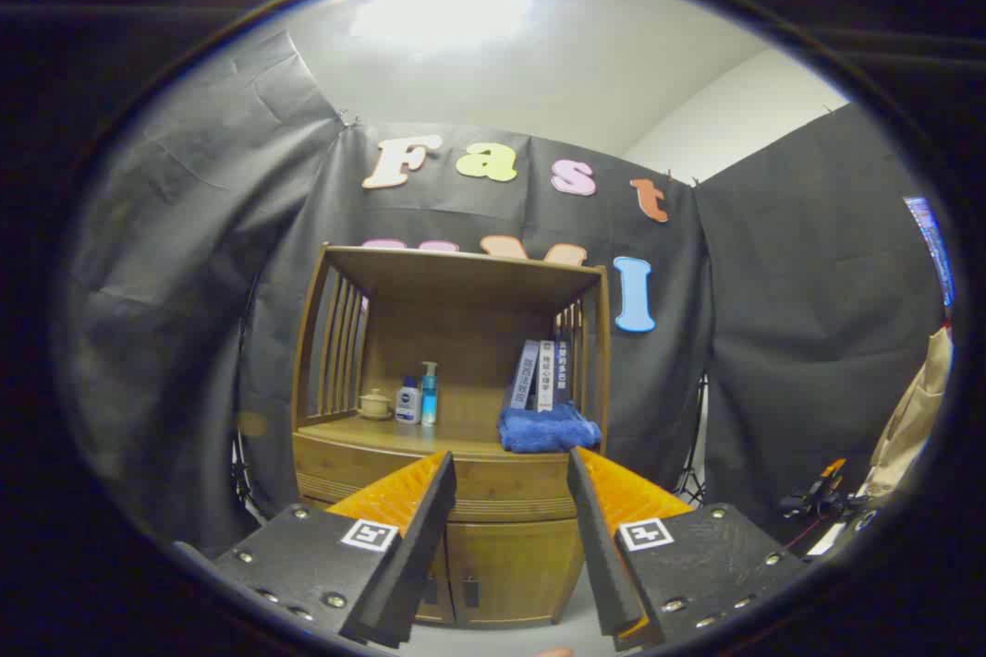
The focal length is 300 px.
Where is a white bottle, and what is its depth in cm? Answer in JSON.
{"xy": [410, 395], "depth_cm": 70.8}
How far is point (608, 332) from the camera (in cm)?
54.3
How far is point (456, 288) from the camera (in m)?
0.711
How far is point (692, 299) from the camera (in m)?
1.063
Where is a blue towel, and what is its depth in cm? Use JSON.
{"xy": [537, 431], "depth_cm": 48.3}
